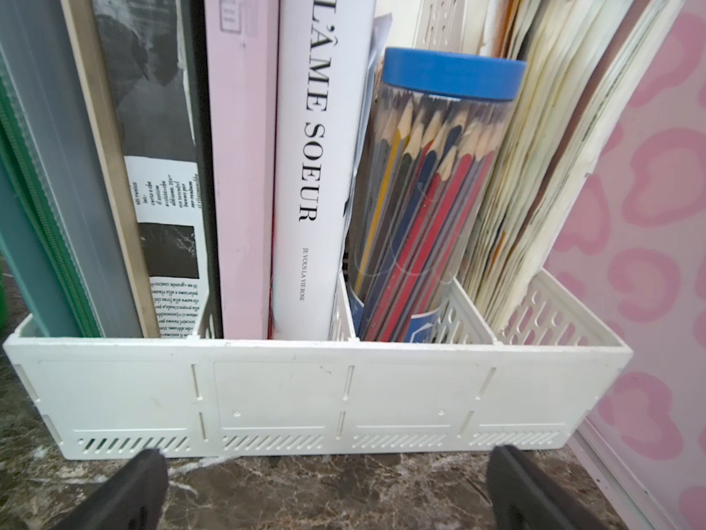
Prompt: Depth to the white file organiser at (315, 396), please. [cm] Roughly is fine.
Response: Its depth is about 18 cm.

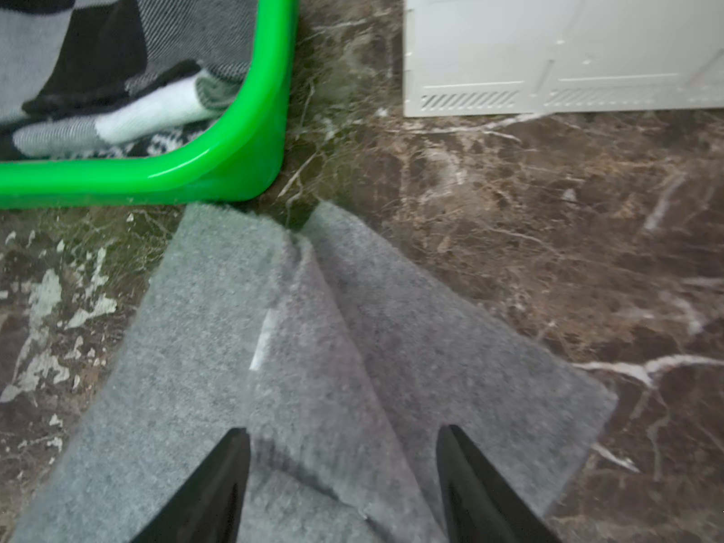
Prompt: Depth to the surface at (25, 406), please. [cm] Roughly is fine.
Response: Its depth is about 22 cm.

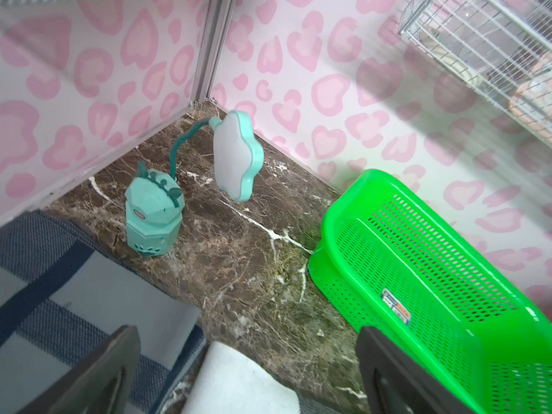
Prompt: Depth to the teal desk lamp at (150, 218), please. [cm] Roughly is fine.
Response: Its depth is about 22 cm.

